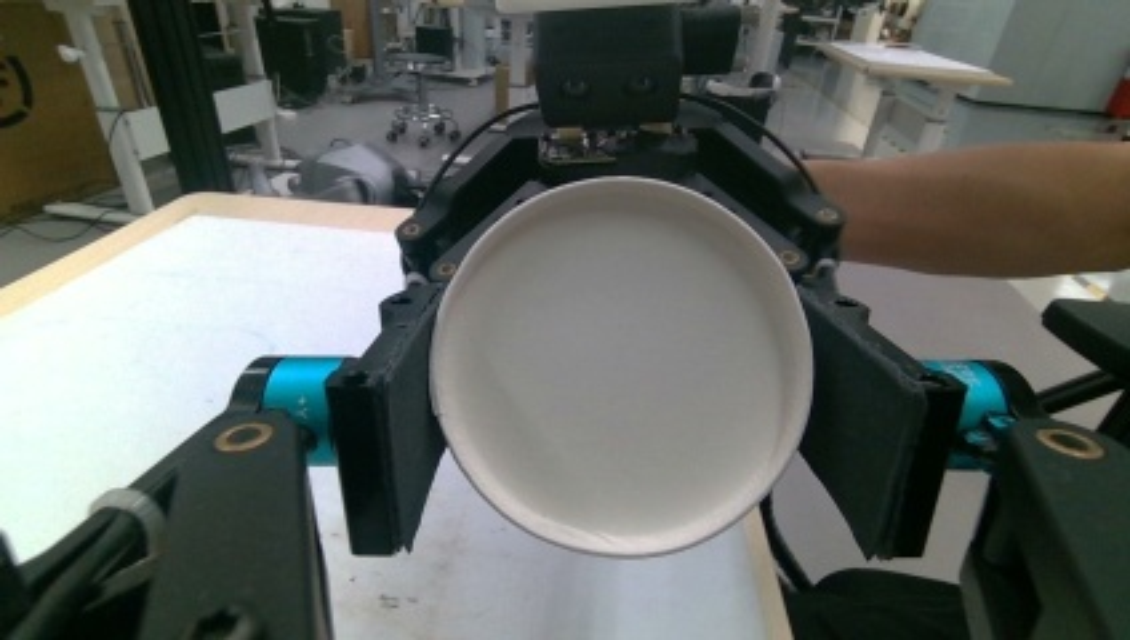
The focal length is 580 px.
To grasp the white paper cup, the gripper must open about 5.3cm.
